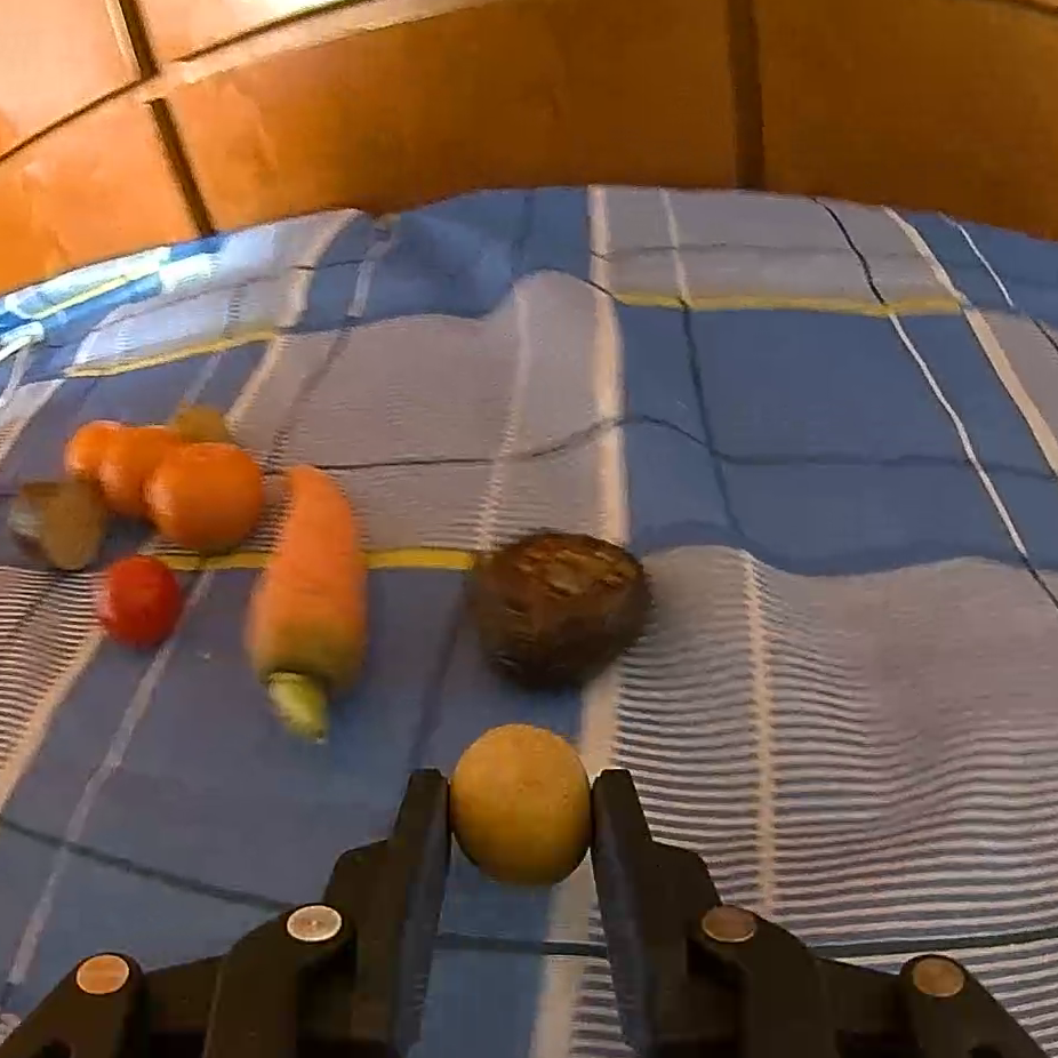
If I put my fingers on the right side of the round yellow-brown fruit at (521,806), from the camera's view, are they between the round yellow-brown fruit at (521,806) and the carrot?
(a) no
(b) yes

a

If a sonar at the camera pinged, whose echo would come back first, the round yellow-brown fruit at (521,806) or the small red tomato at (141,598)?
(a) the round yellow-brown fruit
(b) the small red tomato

a

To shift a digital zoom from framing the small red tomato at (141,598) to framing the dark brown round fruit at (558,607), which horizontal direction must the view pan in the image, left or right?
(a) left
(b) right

b

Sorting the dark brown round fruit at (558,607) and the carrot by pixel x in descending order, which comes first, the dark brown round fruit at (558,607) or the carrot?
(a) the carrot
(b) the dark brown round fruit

b

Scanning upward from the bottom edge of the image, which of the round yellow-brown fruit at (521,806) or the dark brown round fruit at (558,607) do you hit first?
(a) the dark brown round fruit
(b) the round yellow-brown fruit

b

